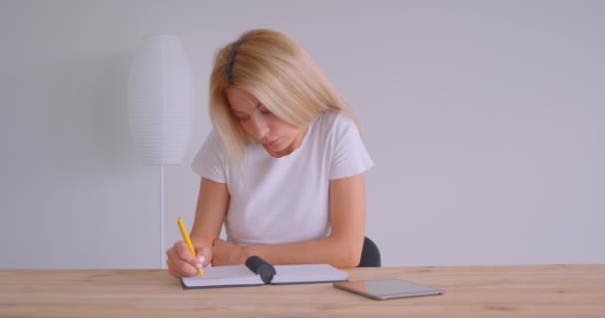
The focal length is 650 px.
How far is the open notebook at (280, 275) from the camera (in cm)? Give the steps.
Opposite edges: (180, 278), (344, 271)
Real size ≈ 34.0 cm
Apparent size = √((344 − 180)² + (278 − 271)²) = 164 px
Distance from the camera = focal length × real size / apparent size = 650 × 34.0 / 164 = 134.8 cm
